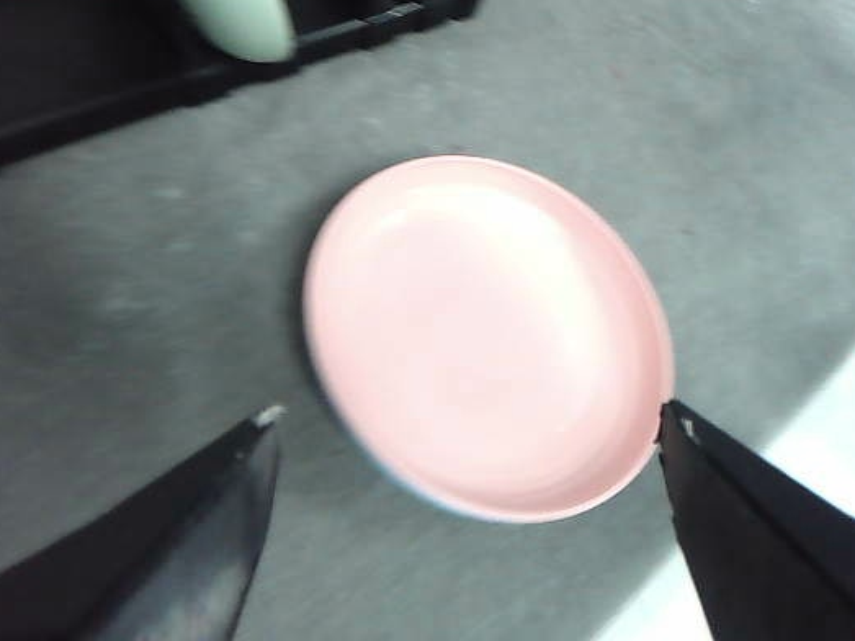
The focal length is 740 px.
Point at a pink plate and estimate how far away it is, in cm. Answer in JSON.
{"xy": [489, 337], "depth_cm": 40.7}
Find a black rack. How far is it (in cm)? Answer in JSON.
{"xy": [69, 43], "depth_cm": 40.0}
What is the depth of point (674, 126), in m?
0.547
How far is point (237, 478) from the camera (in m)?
0.102
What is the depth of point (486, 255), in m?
0.430
